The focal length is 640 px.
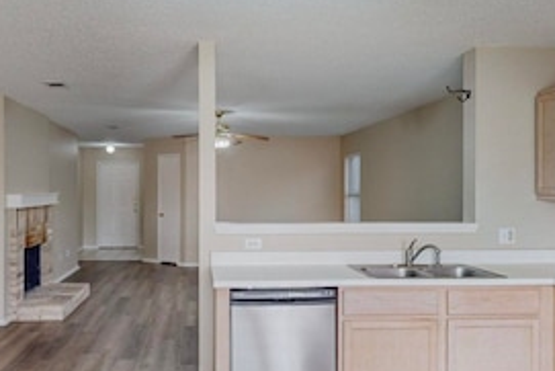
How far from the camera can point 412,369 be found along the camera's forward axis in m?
3.46

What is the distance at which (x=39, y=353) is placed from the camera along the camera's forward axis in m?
5.40

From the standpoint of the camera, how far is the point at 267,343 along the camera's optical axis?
3.47 meters

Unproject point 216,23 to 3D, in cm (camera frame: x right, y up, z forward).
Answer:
(-35, 94, 376)

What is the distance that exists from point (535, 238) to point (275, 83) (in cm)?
276

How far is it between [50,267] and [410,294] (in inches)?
245

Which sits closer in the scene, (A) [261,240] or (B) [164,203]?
(A) [261,240]

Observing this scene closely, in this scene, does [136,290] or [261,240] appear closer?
[261,240]

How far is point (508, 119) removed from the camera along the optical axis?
13.6 feet

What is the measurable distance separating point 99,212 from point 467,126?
992cm

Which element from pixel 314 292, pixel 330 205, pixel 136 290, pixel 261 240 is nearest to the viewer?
pixel 314 292

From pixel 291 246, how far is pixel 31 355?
2632 millimetres

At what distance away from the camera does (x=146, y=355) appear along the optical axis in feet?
17.4

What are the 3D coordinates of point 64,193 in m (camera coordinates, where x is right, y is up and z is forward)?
(-3.02, -0.12, 9.42)

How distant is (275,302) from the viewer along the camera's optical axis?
136 inches

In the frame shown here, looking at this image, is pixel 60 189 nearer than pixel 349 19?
No

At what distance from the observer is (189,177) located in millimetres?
10860

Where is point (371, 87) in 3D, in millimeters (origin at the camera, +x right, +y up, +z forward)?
(889, 910, 5881)

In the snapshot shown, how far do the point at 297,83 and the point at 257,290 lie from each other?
2.79 meters

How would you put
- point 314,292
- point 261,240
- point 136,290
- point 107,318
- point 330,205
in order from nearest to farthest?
point 314,292
point 261,240
point 107,318
point 136,290
point 330,205

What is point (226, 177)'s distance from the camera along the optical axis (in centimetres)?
1120

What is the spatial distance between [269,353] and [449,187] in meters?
3.31

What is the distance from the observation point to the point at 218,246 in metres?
4.07
